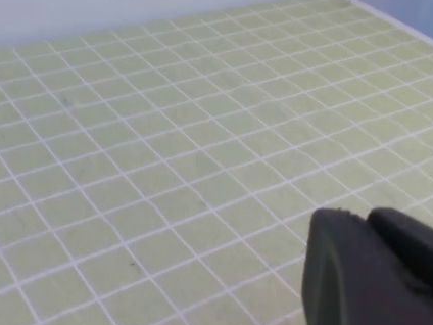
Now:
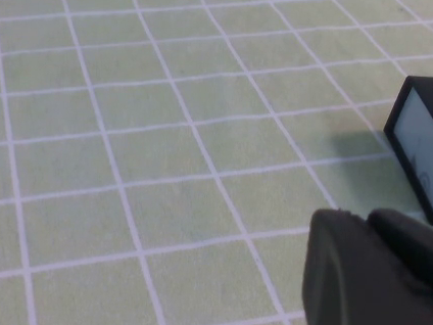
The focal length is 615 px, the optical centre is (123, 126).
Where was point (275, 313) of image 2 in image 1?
out of view
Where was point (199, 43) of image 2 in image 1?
out of view
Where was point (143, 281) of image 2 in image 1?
out of view
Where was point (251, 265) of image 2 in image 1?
out of view
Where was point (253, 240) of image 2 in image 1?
out of view
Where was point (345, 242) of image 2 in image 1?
on the gripper
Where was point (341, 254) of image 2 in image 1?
on the gripper
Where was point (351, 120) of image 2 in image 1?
out of view
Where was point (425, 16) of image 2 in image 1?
[152, 268]
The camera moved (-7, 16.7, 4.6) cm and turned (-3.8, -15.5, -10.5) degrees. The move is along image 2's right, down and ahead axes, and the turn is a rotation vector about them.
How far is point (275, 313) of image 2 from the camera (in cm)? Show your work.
Match in image 1: out of view, so can't triangulate
Depth ~ 23.8 cm
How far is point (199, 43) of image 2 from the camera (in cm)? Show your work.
Match in image 1: out of view, so can't triangulate
Depth ~ 38.0 cm
